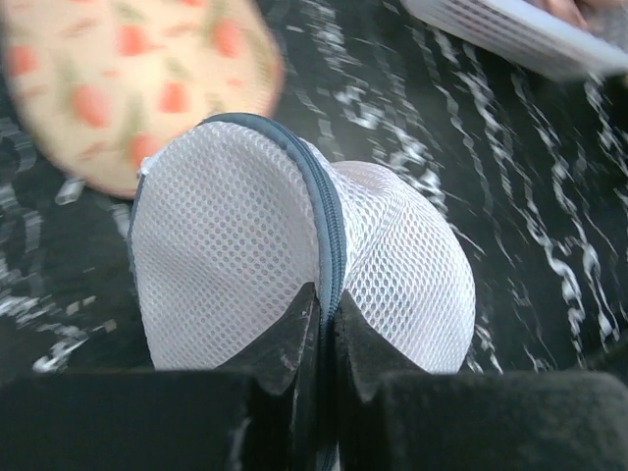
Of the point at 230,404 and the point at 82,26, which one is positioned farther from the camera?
the point at 82,26

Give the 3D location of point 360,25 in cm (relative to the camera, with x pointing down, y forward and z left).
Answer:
(-19.7, 39.6, -4.4)

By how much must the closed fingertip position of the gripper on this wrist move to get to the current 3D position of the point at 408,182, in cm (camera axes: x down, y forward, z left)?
(-7.0, 24.6, -8.4)

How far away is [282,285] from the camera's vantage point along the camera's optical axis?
0.145 metres

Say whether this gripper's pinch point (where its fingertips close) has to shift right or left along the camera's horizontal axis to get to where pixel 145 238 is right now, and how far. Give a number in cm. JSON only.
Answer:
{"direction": "left", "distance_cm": 7.4}

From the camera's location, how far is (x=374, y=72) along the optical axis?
0.395 metres

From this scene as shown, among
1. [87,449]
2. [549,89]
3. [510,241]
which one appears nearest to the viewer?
[87,449]

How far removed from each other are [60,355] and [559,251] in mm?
466

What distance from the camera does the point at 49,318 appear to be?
0.310 m

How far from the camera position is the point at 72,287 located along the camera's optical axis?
1.036 feet

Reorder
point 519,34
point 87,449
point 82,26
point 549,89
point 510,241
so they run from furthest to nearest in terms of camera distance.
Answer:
point 549,89 > point 510,241 > point 519,34 > point 82,26 > point 87,449

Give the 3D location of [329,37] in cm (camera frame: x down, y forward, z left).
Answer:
(-18.0, 38.6, -1.4)

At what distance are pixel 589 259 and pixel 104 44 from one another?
0.492m

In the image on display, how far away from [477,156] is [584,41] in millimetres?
129

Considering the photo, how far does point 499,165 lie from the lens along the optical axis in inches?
16.71

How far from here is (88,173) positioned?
306 millimetres

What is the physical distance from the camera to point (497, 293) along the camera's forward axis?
412 mm

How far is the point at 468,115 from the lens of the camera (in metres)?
0.419

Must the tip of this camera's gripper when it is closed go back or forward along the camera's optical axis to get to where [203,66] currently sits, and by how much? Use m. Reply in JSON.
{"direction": "forward", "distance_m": 0.150}

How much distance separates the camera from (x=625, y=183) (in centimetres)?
46.9

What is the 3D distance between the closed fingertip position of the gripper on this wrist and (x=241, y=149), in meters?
0.058

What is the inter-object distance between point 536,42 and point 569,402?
0.424 meters

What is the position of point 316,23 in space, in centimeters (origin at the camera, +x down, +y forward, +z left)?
(-19.2, 38.4, -0.3)

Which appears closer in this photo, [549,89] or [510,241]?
[510,241]

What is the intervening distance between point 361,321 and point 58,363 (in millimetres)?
292

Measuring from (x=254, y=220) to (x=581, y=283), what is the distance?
1.405 feet
